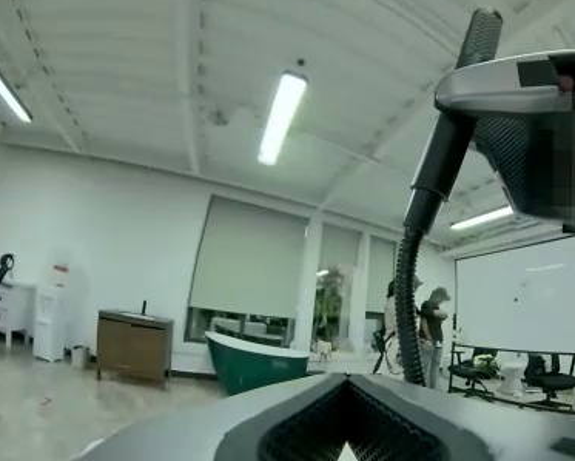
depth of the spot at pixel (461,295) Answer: 173.6 centimeters
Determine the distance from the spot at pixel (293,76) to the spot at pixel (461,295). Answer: 232.7 centimeters
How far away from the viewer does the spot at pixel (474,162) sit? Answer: 210.8 centimeters
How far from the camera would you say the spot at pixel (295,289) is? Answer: 345.1 centimeters
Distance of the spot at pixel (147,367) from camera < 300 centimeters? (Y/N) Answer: Y
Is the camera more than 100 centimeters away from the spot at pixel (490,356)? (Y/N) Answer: Y
